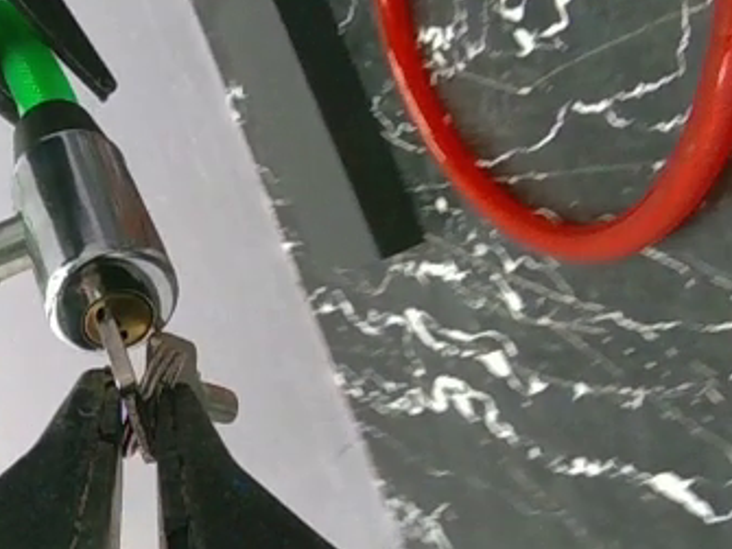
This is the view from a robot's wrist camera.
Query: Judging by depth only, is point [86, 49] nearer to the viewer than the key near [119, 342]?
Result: No.
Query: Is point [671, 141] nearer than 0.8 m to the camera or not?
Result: Yes.
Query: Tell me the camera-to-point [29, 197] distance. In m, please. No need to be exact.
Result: 0.16
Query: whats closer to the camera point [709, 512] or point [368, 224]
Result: point [709, 512]
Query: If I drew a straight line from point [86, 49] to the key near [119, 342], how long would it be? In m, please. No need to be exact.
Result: 0.10
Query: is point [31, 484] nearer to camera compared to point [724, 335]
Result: Yes.
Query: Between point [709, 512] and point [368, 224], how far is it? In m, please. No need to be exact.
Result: 0.19
